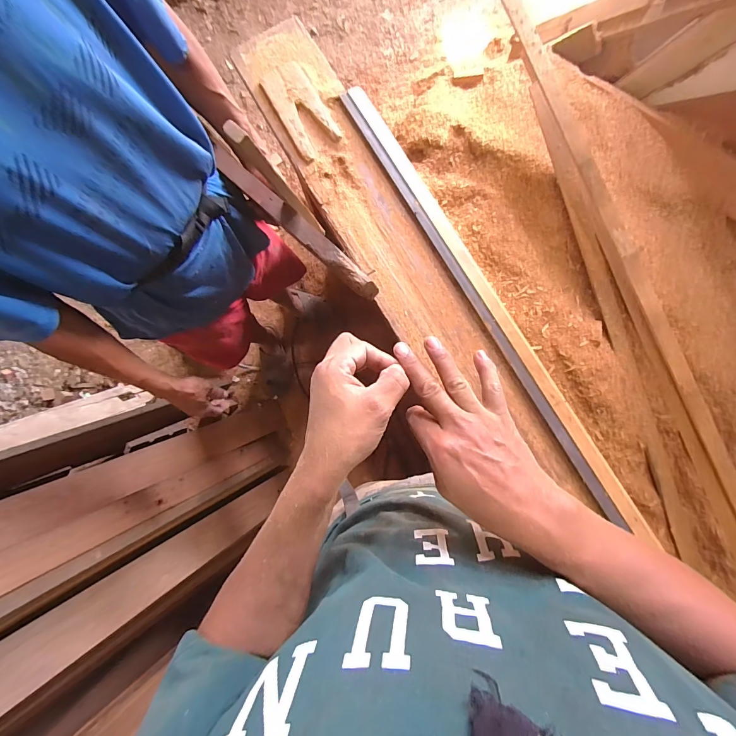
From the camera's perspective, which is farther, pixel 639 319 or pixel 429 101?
pixel 429 101

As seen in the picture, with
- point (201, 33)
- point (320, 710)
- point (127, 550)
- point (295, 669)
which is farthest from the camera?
point (201, 33)

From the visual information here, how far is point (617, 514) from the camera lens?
2.183 feet

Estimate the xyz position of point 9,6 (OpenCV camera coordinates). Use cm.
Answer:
(-31.4, -31.7, 31.5)

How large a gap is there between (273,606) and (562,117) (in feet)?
3.324

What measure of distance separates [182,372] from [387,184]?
118.3 centimetres

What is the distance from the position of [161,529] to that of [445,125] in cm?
133.4

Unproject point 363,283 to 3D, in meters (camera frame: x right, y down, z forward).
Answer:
(-0.007, -0.139, 0.588)

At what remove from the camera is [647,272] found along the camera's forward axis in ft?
2.648

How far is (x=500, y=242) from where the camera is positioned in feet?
2.897

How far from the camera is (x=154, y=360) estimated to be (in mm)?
1580

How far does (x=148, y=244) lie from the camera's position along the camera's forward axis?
0.515 m

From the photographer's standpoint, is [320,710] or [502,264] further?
[502,264]

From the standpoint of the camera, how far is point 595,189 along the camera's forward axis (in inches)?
30.90

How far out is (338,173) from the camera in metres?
0.848

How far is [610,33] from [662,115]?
308mm

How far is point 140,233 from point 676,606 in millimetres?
709

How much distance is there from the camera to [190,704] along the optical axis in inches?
10.05

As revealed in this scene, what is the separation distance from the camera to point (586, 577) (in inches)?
11.24

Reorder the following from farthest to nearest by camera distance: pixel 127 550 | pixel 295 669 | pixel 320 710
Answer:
pixel 127 550
pixel 295 669
pixel 320 710

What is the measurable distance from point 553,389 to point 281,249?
694mm

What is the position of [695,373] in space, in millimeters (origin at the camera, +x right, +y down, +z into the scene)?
(744, 14, 815)

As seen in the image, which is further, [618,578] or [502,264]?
[502,264]
